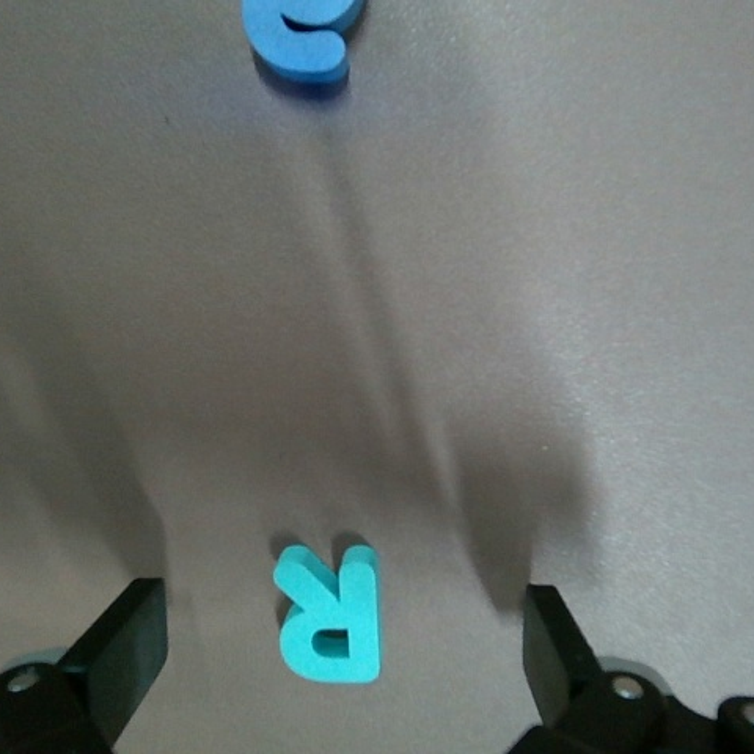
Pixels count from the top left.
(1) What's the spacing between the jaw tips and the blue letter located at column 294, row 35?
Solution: 139 millimetres.
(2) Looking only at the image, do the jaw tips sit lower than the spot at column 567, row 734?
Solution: No.
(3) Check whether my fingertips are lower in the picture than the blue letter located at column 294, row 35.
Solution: Yes.
